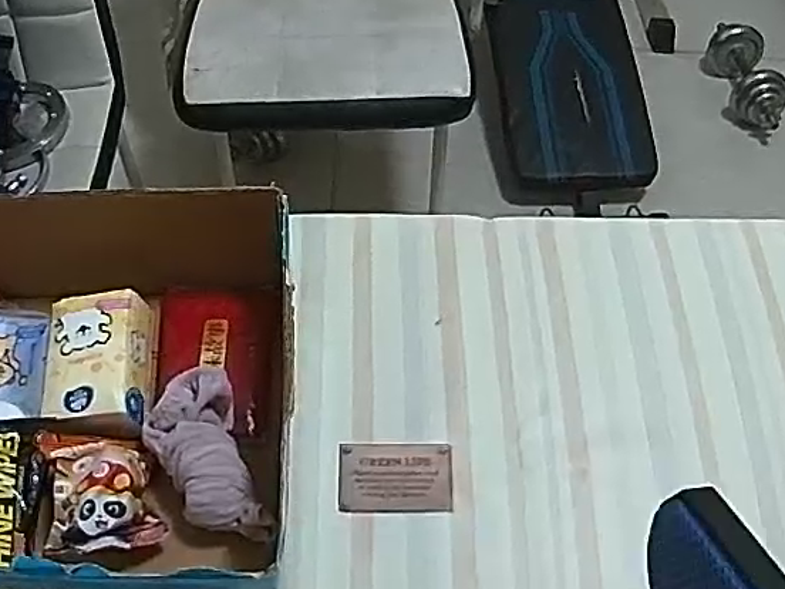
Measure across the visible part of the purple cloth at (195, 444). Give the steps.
True size ≈ 10.0 cm
Edge pixels: (176, 376), (221, 531)
Apparent size = √((221 - 176)² + (531 - 376)²) = 161 px
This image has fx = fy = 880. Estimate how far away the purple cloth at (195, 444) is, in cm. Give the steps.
Distance = focal length × true size / apparent size = 880 × 10.0 / 161 = 54.7 cm
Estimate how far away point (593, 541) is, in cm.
50.9
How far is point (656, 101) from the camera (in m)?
1.727
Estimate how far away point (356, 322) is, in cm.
61.9
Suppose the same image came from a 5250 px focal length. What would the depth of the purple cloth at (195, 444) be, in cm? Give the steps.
Distance = focal length × true size / apparent size = 5250 × 10.0 / 161 = 326.1 cm
